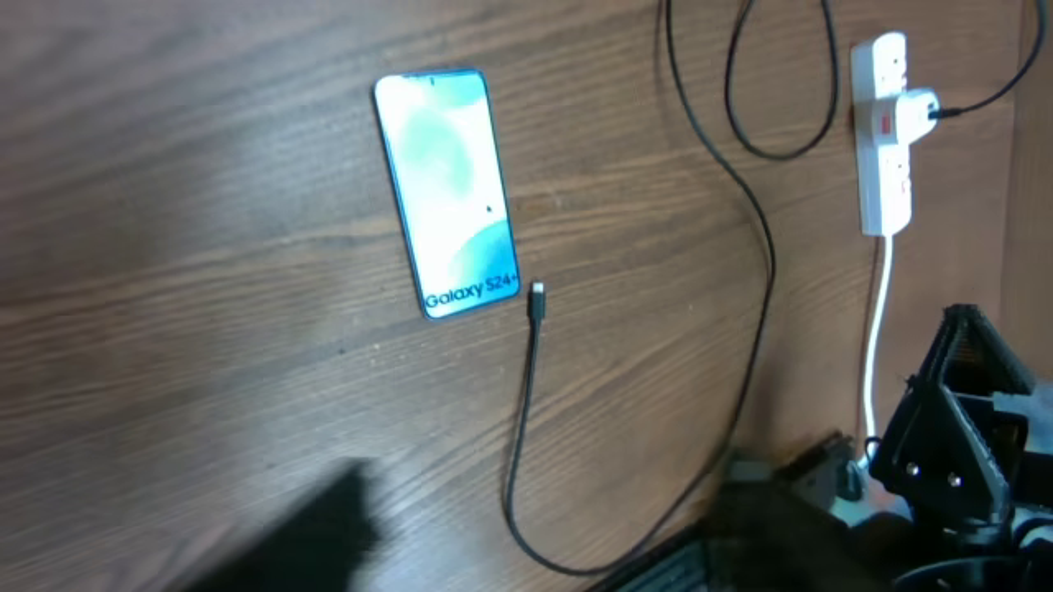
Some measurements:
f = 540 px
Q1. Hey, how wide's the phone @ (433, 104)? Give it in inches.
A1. My estimate is 2.8 in.

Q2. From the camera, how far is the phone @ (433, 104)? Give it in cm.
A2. 34.3 cm or so.

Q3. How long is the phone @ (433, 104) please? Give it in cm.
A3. I make the phone @ (433, 104) about 15.7 cm.

